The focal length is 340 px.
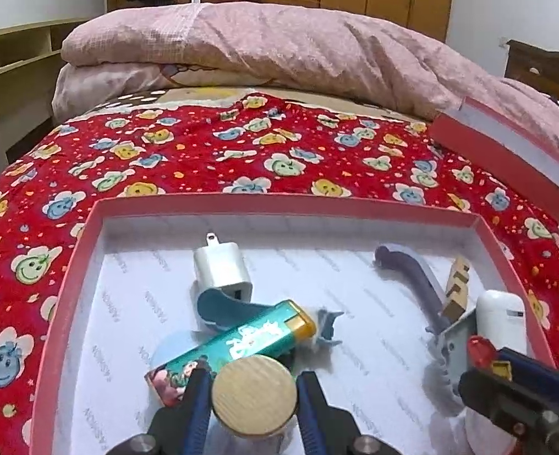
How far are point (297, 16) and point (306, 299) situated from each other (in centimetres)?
77.2

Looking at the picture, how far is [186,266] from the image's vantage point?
0.655ft

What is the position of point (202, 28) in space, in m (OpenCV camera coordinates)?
(-0.157, -0.458, 0.652)

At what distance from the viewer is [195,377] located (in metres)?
0.104

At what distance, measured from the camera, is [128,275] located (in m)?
0.188

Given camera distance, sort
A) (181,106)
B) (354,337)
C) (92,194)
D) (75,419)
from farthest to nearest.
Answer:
(181,106), (92,194), (354,337), (75,419)

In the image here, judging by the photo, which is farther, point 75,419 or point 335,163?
point 335,163

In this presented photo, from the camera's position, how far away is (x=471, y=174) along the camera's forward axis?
407 mm

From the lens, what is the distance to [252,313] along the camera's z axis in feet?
0.546

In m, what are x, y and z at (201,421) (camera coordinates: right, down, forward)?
(-0.024, 0.059, 0.090)

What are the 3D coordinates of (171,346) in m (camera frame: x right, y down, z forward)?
(-0.053, 0.058, 0.153)

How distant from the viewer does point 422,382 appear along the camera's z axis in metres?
0.163

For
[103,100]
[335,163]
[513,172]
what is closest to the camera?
[335,163]

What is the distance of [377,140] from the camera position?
0.438 m

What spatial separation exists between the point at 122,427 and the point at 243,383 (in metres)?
0.072

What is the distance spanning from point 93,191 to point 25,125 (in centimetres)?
181.8

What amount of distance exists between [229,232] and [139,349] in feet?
0.311

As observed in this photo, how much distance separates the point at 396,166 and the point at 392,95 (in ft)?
1.428

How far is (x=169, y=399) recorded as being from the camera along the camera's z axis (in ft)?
0.380

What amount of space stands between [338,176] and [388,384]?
20.7 cm

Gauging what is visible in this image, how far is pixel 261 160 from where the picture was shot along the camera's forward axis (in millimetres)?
305

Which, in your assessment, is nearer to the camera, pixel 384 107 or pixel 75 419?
pixel 75 419

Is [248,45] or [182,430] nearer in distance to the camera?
[182,430]
